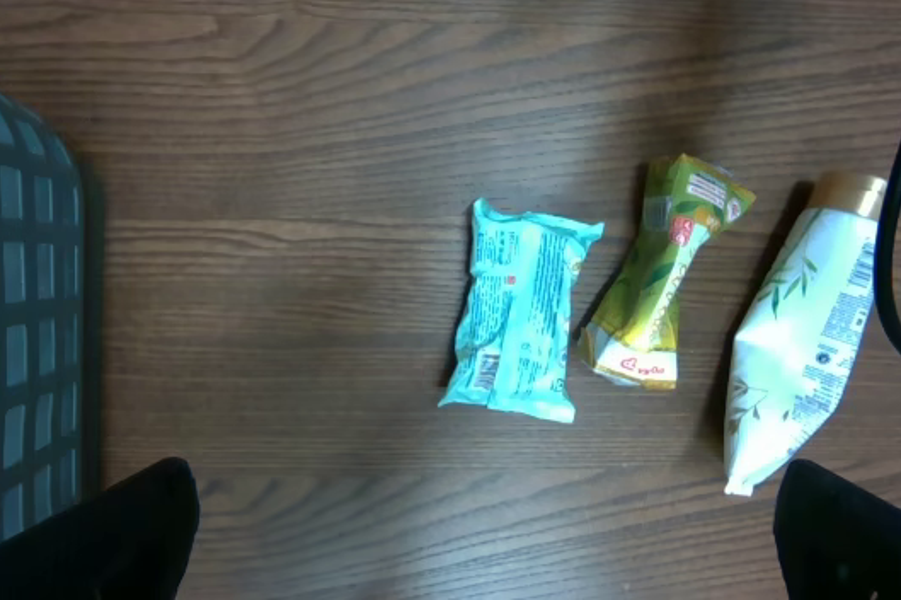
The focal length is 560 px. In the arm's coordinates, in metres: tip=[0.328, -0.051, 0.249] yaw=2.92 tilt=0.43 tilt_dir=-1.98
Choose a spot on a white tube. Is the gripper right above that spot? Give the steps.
White tube: at (799, 334)
Spot straight below the gripper: (439, 334)
Offset right in the picture ≈ 0.217 m
Offset up in the picture ≈ 0.003 m
Picture right, in the arm's axes = (cos(yaw), sin(yaw)) = (cos(2.92), sin(2.92)) = (-0.976, 0.220)
Picture up, in the arm's axes = (-sin(yaw), cos(yaw)) = (-0.220, -0.976)
Move = offset right × picture right + offset up × picture up = 0.217 × (-0.976, 0.220) + 0.003 × (-0.220, -0.976) = (-0.212, 0.045) m
Target = tip + move = (0.328, -0.051) + (-0.212, 0.045) = (0.116, -0.006) m
Distance to move = √((-0.212)² + 0.045²) = 0.217 m
Lined up (within 0.02 m)? 0.217 ≥ 0.02, so no
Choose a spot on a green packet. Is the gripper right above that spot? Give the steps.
Green packet: at (692, 205)
Spot straight below the gripper: (439, 334)
Offset right in the picture ≈ 0.132 m
Offset up in the picture ≈ 0.076 m
Picture right, in the arm's axes = (cos(yaw), sin(yaw)) = (cos(2.92), sin(2.92)) = (-0.976, 0.220)
Picture up, in the arm's axes = (-sin(yaw), cos(yaw)) = (-0.220, -0.976)
Move = offset right × picture right + offset up × picture up = 0.132 × (-0.976, 0.220) + 0.076 × (-0.220, -0.976) = (-0.146, -0.045) m
Target = tip + move = (0.328, -0.051) + (-0.146, -0.045) = (0.182, -0.096) m
Distance to move = √((-0.146)² + (-0.045)²) = 0.153 m
Lined up (within 0.02 m)? 0.153 ≥ 0.02, so no
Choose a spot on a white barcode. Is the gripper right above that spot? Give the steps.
White barcode: at (658, 205)
Spot straight below the gripper: (439, 334)
Offset right in the picture ≈ 0.119 m
Offset up in the picture ≈ 0.077 m
Picture right, in the arm's axes = (cos(yaw), sin(yaw)) = (cos(2.92), sin(2.92)) = (-0.976, 0.220)
Picture up, in the arm's axes = (-sin(yaw), cos(yaw)) = (-0.220, -0.976)
Move = offset right × picture right + offset up × picture up = 0.119 × (-0.976, 0.220) + 0.077 × (-0.220, -0.976) = (-0.133, -0.049) m
Target = tip + move = (0.328, -0.051) + (-0.133, -0.049) = (0.195, -0.100) m
Distance to move = √((-0.133)² + (-0.049)²) = 0.142 m
Lined up (within 0.02 m)? 0.142 ≥ 0.02, so no
